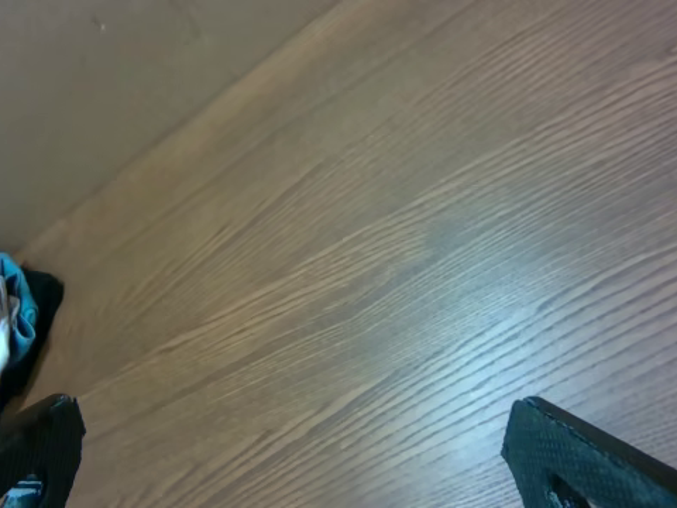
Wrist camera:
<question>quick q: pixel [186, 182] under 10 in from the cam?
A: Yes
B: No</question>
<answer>B</answer>
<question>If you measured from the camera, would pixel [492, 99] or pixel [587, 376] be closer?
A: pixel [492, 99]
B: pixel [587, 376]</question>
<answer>B</answer>
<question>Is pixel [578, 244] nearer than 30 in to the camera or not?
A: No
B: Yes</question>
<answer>B</answer>
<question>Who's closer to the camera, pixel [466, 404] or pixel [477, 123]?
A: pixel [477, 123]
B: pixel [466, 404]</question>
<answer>B</answer>
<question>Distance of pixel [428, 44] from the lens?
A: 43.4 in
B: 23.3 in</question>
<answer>B</answer>
